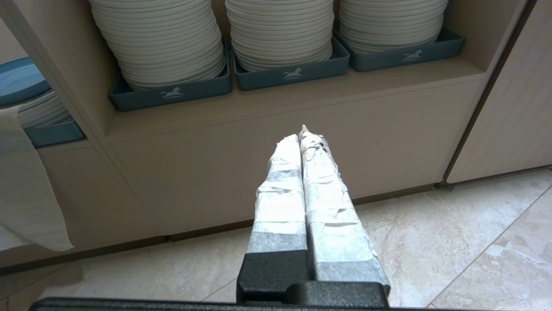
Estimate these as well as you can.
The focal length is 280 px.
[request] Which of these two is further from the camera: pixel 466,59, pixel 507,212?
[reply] pixel 507,212
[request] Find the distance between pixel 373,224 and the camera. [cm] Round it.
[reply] 78 centimetres
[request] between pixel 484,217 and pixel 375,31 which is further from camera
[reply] pixel 484,217
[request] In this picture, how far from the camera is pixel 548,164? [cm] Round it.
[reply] 91 centimetres
